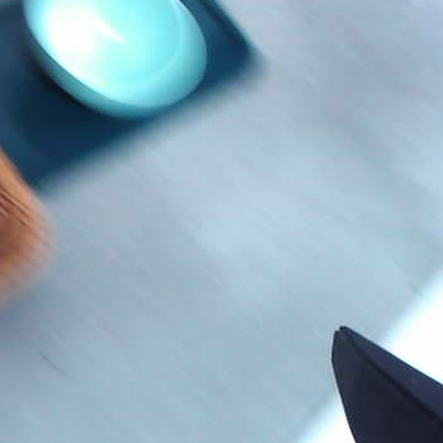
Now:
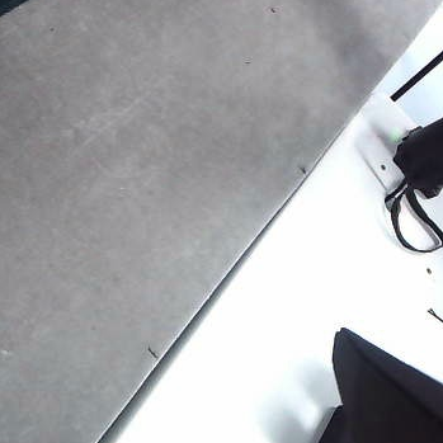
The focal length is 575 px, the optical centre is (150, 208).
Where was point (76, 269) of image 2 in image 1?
[198, 392]
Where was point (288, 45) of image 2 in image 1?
[419, 174]
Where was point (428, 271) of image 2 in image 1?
out of view
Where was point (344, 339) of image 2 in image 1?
on the gripper
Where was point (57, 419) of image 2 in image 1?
out of view
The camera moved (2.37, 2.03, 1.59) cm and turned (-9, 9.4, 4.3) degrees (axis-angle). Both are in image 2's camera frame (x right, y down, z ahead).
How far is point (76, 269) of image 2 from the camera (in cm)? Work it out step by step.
Same point in image 1: (198, 392)
Lens distortion: small
Corrected for the turn = (198, 392) rotated by (9, -9.4, -4.3) degrees = (113, 296)
Shift in x = 113 − 76 = 37 px
Pixels from centre = 113 − 150 = -37 px
Depth = (focal length × move right − pixels from centre × move ahead) / shift = (575 × 2.37 − (-37) × 1.59) / 37 = (1362.75 − (-58.83)) / 37 = 1421.58 / 37 = 38.4 cm
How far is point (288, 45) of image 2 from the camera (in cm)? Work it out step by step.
Same point in image 1: (419, 174)
Lens distortion: small
Corrected for the turn = (419, 174) rotated by (9, -9.4, -4.3) degrees = (310, 70)
Shift in y = 70 − 45 = 25 px
Pixels from centre = 70 − 208 = -138 px
Depth = (focal length × move down − pixels from centre × move ahead) / shift = (575 × 2.03 − (-138) × 1.59) / 25 = (1167.25 − (-219.42)) / 25 = 1386.67 / 25 = 55.5 cm
